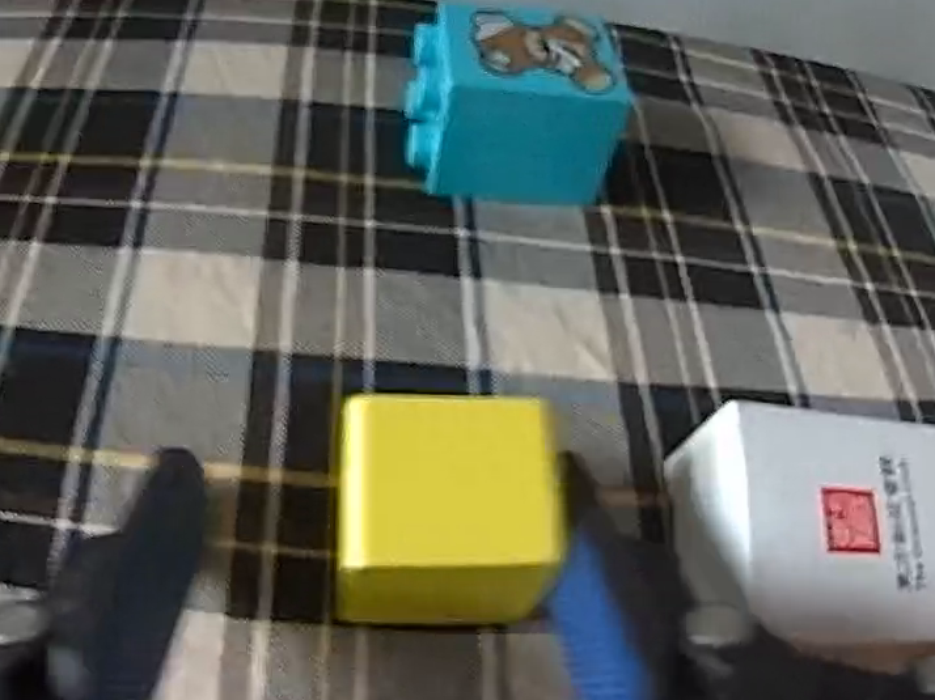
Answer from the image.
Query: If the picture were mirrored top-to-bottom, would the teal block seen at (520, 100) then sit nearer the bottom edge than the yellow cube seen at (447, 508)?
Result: yes
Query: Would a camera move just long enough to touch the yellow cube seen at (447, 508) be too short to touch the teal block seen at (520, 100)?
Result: yes
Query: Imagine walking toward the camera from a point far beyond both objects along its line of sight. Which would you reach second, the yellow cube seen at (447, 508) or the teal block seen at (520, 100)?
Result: the yellow cube
